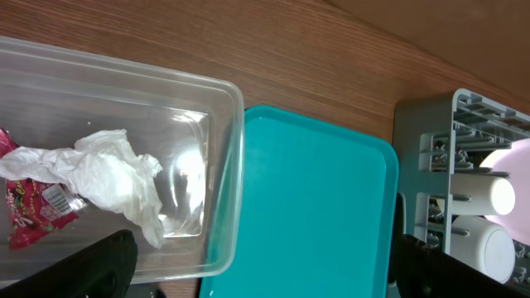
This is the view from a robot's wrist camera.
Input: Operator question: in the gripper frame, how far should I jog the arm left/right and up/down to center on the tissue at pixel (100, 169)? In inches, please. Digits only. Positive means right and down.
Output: -6.3, 2.3
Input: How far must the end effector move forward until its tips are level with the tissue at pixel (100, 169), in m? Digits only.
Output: 0.152
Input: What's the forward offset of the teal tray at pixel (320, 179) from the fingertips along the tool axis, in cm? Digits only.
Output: 28.5
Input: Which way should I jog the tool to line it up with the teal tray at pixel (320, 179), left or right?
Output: right
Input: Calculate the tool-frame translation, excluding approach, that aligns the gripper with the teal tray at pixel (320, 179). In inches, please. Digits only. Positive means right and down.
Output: 3.3, 6.0
